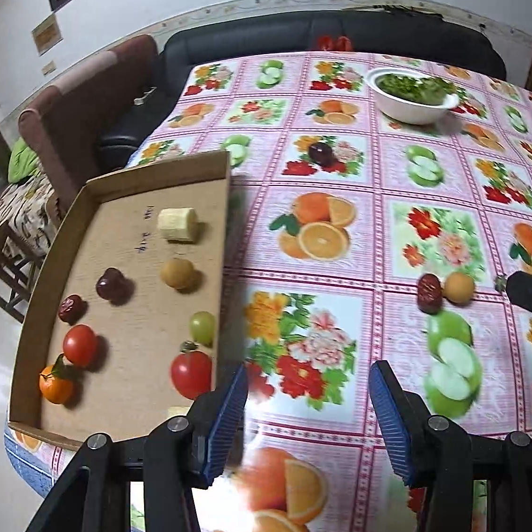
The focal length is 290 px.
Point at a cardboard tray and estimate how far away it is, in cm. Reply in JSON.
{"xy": [148, 181], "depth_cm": 29.6}
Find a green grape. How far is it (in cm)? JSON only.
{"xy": [202, 326], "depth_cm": 19.6}
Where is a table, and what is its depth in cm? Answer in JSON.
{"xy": [369, 247], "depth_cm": 25.4}
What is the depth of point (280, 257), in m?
0.25
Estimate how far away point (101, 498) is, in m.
0.04
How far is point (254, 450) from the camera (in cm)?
17.1
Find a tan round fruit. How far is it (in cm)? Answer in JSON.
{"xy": [177, 274], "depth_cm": 21.7}
